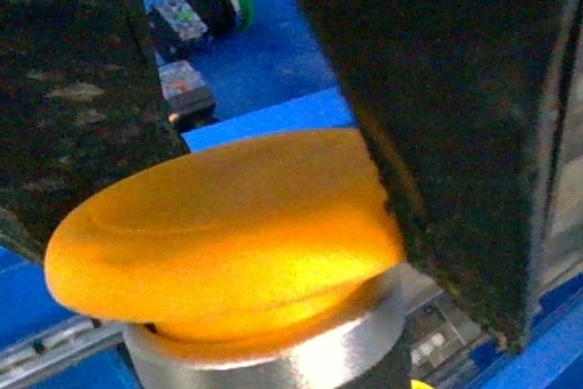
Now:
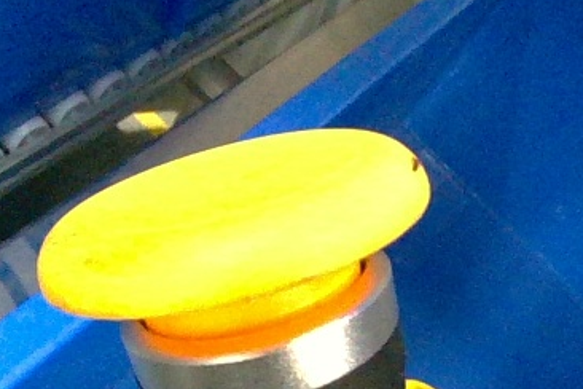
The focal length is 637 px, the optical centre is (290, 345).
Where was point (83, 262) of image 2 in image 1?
moved
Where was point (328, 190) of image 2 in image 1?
moved
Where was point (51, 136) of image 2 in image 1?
hidden
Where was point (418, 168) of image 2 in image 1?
moved
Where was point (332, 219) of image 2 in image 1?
moved
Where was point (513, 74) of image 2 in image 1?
out of view
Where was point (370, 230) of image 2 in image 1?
moved
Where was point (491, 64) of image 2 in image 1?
out of view
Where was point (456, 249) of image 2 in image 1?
out of view
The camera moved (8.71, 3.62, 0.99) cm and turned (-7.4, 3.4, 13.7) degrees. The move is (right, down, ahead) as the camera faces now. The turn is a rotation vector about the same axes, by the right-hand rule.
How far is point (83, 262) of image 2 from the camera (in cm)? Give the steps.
In image 1: it moved, so can't triangulate
Depth ≈ 6.7 cm
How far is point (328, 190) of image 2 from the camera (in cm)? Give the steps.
In image 1: it moved, so can't triangulate
Depth ≈ 6.6 cm
